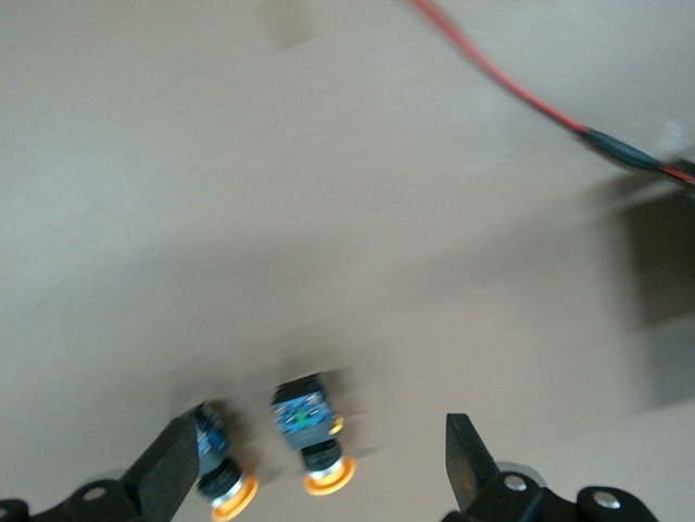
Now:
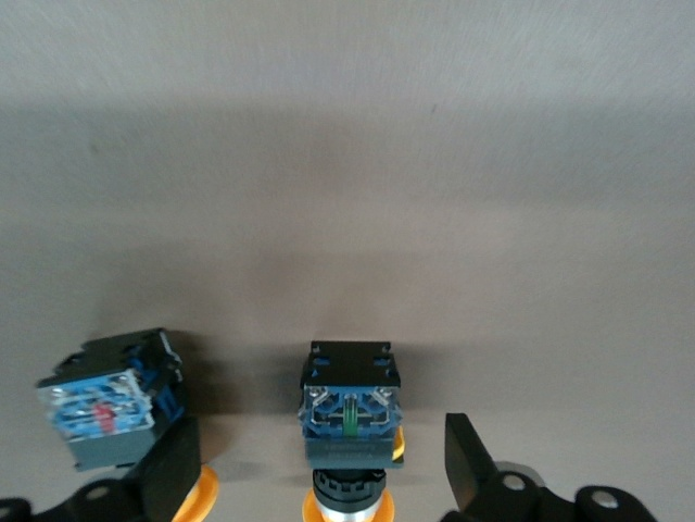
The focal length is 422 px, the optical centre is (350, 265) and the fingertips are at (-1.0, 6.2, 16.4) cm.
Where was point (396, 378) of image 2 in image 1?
[320, 386]
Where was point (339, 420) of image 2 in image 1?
[295, 419]
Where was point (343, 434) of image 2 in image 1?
[300, 426]
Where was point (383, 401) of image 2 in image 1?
[315, 401]
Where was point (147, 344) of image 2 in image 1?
[199, 410]
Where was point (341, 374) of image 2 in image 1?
[289, 394]
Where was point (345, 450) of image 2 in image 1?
[305, 434]
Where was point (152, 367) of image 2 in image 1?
[203, 421]
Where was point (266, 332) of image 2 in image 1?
[256, 387]
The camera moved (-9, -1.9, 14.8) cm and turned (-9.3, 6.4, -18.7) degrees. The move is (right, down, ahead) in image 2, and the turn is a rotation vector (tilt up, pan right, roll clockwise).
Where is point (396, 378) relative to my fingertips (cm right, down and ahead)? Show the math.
Match in image 1: (320, 386)
Lens distortion: small
Corrected for the turn = (320, 386) rotated by (9.3, -6.4, 18.7) degrees = (248, 294)
Parallax in x = 248 − 396 = -148 px
Pixels from centre = 248 − 350 = -102 px
Depth = (focal length × move right − pixels from centre × move ahead) ÷ parallax = (422 × (-9) − (-102) × 14.8) ÷ (-148) = (-3798 − (-1509.6)) ÷ (-148) = -2288.4 ÷ (-148) = 15.5 cm
Right of the camera = (x − centre x) × depth ÷ focal length = (396 − 350) × 15.5 ÷ 422 = 1.7 cm
Down from the camera = (y − centre y) × depth ÷ focal length = (378 − 265) × 15.5 ÷ 422 = 4.2 cm
Offset = (right, down, depth) − fingertips = (1.7, 4.2, 15.5) − (-1.0, 6.2, 16.4) = (2.7, -2.0, -0.9) cm
Between the fingers? no
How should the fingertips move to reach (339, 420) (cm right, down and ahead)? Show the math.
Match in image 1: (295, 419)
Lens distortion: small
Corrected for the turn = (295, 419) rotated by (9.3, -6.4, 18.7) degrees = (215, 317)
Parallax in x = 215 − 339 = -124 px
Pixels from centre = 215 − 350 = -135 px
Depth = (focal length × move right − pixels from centre × move ahead) ÷ parallax = (422 × (-9) − (-135) × 14.8) ÷ (-124) = (-3798 − (-1998)) ÷ (-124) = -1800 ÷ (-124) = 14.5 cm
Right of the camera = (x − centre x) × depth ÷ focal length = (339 − 350) × 14.5 ÷ 422 = -0.4 cm
Down from the camera = (y − centre y) × depth ÷ focal length = (420 − 265) × 14.5 ÷ 422 = 5.3 cm
Offset = (right, down, depth) − fingertips = (-0.4, 5.3, 14.5) − (-1.0, 6.2, 16.4) = (0.6, -0.9, -1.9) cm
Between the fingers? maybe
